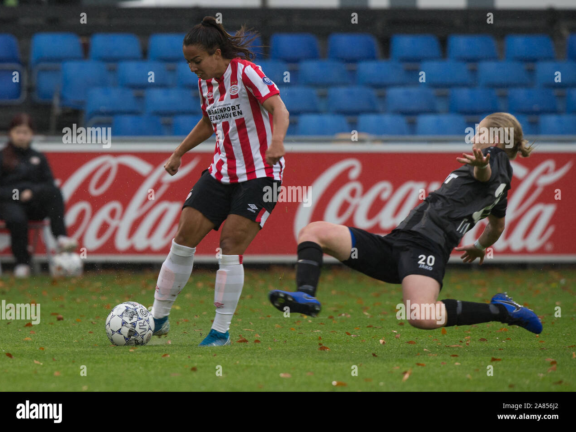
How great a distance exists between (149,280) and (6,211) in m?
1.95

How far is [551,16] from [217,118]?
36.3ft

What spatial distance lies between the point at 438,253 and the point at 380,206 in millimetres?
5508

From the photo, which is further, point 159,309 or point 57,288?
point 57,288

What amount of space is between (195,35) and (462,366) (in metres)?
2.54

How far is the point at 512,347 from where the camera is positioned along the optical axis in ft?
16.3

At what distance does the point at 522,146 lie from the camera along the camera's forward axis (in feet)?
15.3

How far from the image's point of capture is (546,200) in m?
10.2

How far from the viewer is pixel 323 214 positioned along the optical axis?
32.7 ft

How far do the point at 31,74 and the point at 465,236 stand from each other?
7136 millimetres

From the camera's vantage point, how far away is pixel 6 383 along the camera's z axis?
3700mm

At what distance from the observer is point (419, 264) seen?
4434mm

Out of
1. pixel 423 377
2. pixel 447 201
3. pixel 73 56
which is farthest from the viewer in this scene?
pixel 73 56

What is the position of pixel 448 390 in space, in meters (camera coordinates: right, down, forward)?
(0.74, 0.80, 3.58)

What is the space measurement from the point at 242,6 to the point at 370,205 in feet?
18.6

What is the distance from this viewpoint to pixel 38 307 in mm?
7123

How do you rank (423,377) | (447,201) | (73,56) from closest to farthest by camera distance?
(423,377) → (447,201) → (73,56)

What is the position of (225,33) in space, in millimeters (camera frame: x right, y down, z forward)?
(-396, -1151, 4902)

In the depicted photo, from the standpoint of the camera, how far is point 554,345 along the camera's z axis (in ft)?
16.7

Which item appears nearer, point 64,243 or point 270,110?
point 270,110

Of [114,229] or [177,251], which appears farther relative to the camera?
[114,229]

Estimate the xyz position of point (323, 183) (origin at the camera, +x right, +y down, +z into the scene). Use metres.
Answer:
(0.45, -0.42, 10.02)
